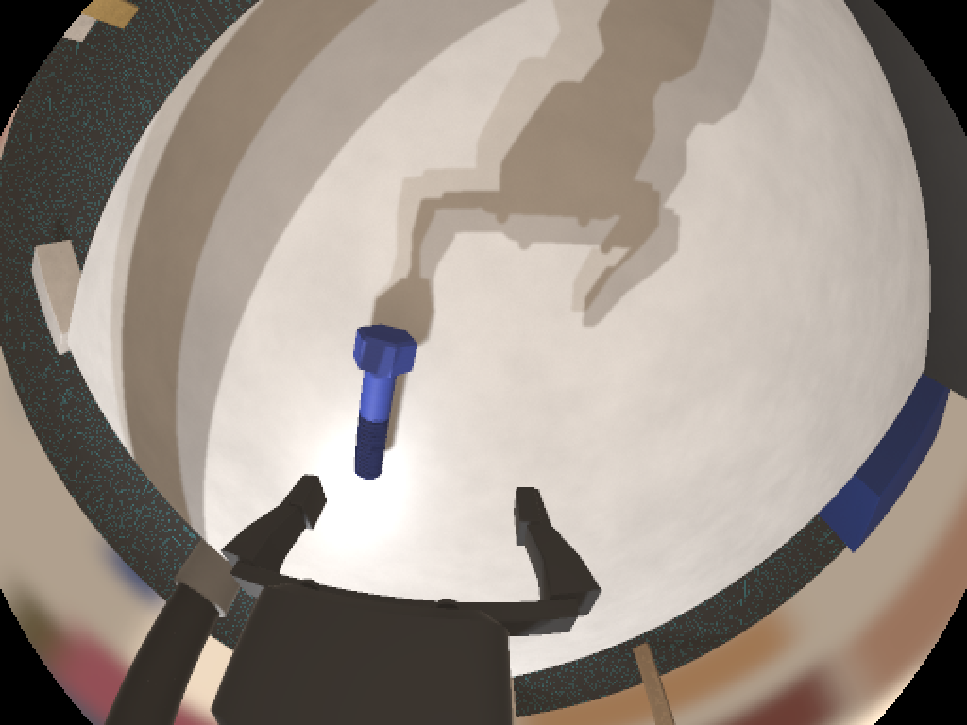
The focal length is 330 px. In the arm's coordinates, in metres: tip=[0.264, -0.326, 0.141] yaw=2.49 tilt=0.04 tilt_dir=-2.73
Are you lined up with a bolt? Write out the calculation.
Bolt: at (376, 393)
Where the gripper would land: (432, 416)
Error right in the image ≈ -0.022 m
Error up in the image ≈ 0.022 m
Image right, in the arm's axes = (cos(yaw), sin(yaw)) = (cos(2.49), sin(2.49)) = (-0.795, 0.606)
Image up, in the arm's axes = (-sin(yaw), cos(yaw)) = (-0.606, -0.795)
Move = error right × image right + error up × image up = -0.022 × (-0.795, 0.606) + 0.022 × (-0.606, -0.795) = (0.004, -0.031) m
Target = tip + move = (0.264, -0.326) + (0.004, -0.031) = (0.268, -0.357) m
Distance to move = √(0.004² + (-0.031)²) = 0.031 m
Lined up (within 0.02 m)? 0.031 ≥ 0.02, so no
